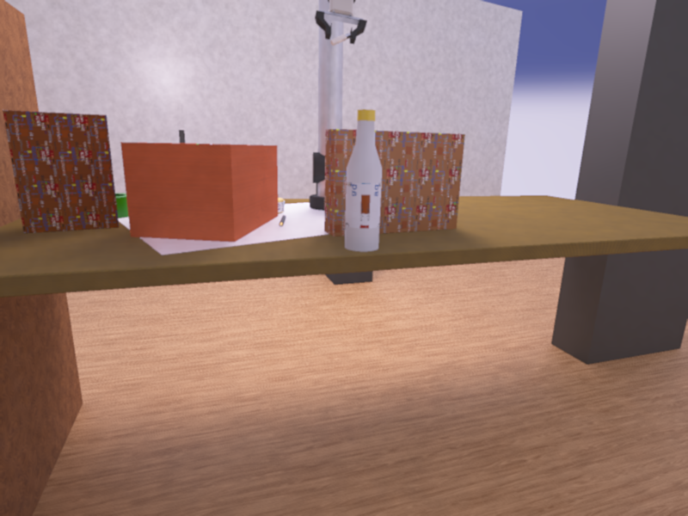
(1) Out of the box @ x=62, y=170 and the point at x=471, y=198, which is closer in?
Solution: box @ x=62, y=170
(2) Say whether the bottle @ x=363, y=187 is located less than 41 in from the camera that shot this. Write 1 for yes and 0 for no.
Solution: 1
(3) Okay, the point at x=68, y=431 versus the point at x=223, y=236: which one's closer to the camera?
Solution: point at x=223, y=236
